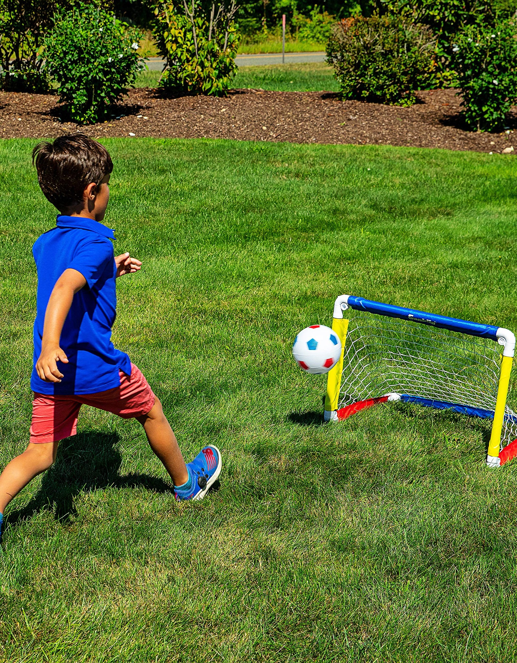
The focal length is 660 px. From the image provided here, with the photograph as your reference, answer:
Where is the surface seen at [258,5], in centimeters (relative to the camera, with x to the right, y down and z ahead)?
(-1, -2240, 4566)

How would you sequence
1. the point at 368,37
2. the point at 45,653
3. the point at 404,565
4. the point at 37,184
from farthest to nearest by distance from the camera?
the point at 368,37
the point at 37,184
the point at 404,565
the point at 45,653

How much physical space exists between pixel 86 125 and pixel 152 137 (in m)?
1.31

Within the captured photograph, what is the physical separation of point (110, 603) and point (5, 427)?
1655 millimetres

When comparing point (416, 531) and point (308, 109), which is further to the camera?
point (308, 109)

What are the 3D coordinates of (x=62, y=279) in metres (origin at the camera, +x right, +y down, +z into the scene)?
(-0.77, -0.20, 2.61)

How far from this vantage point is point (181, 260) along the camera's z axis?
274 inches

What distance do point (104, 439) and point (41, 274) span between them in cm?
142

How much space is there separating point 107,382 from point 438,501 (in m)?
1.81

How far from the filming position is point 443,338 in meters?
5.39

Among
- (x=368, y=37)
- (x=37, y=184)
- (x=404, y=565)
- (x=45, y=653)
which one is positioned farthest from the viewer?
(x=368, y=37)

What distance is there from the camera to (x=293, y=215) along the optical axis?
27.5 ft

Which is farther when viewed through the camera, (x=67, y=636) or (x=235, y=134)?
(x=235, y=134)

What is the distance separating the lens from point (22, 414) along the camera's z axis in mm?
4125

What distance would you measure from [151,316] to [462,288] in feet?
9.86

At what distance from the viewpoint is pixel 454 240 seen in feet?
25.7

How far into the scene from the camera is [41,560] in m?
2.92

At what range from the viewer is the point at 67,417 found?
9.82 feet

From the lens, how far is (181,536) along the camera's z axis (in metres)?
3.11

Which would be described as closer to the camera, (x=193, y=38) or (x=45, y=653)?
(x=45, y=653)

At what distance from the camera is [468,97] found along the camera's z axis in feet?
40.8

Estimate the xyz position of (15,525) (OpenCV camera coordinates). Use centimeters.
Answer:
(-114, 91, 313)

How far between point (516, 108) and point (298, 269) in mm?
9894
